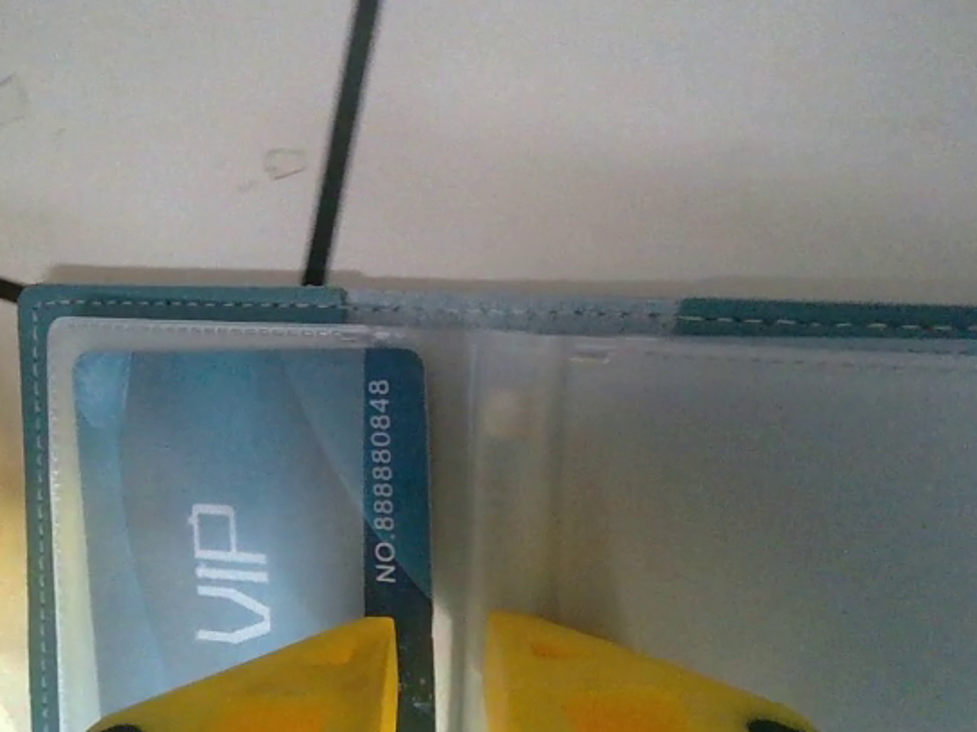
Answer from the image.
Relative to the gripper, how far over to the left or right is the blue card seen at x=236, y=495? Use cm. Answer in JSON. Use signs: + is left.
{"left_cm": 2.9}
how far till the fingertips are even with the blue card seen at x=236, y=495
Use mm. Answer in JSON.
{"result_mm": 16}
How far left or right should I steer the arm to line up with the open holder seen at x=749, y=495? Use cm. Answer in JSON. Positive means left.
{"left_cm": -3.7}
